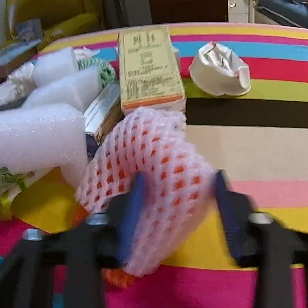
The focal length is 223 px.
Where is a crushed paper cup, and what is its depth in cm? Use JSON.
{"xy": [220, 74], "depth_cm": 22.4}
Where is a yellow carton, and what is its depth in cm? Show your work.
Pixel: (148, 69)
Opposite edges: (119, 71), (179, 69)
Size in pixels = √((179 − 119)² + (71 − 69)²) = 60 px
True size ≈ 5.3 cm
Distance from the camera = focal length × true size ÷ size in pixels = 223 × 5.3 ÷ 60 = 19.7 cm
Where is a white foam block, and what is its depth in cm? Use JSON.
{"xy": [25, 138], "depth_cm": 12.1}
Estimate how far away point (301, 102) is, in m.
0.228
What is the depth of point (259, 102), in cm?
23.5
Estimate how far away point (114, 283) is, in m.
0.104
